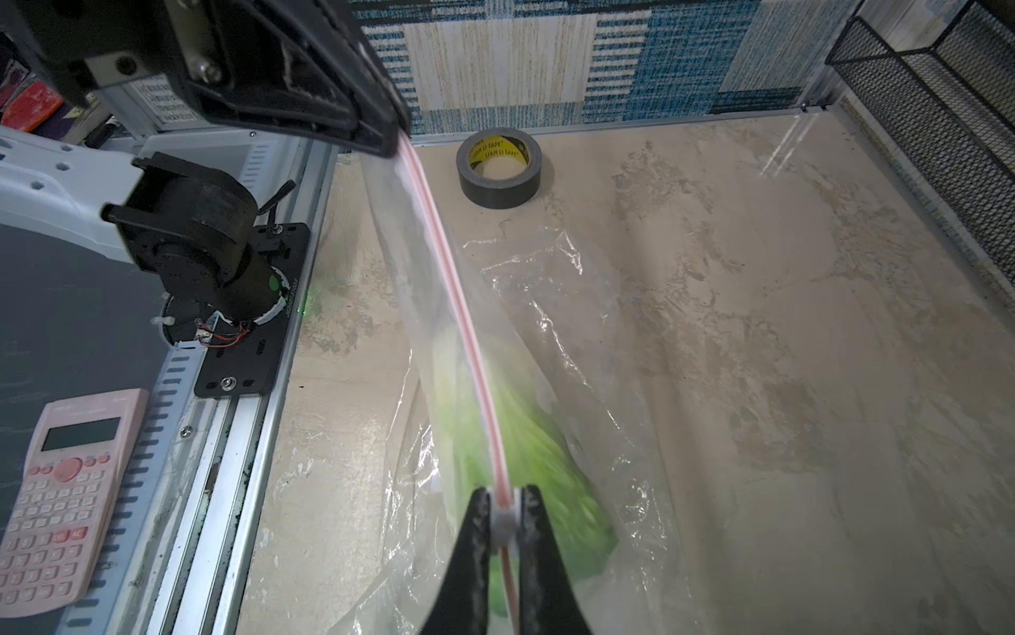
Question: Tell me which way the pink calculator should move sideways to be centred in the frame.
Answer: right

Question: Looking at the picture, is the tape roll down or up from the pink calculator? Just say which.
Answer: up

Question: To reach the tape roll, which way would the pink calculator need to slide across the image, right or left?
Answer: right

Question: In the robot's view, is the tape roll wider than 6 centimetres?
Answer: yep

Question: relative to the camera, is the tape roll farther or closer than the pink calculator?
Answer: farther

